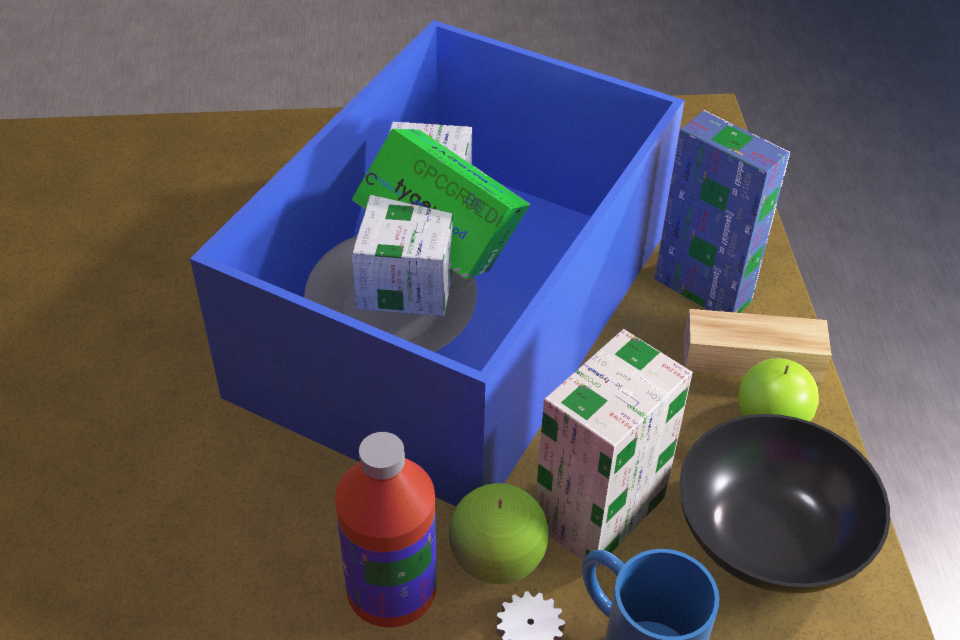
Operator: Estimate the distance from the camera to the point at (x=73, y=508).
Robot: I'd say 98.1 cm.
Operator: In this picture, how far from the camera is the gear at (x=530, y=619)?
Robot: Somewhere near 91.0 cm.
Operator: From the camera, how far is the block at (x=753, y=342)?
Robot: Its depth is about 106.7 cm.
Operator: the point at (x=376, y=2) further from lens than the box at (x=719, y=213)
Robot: yep
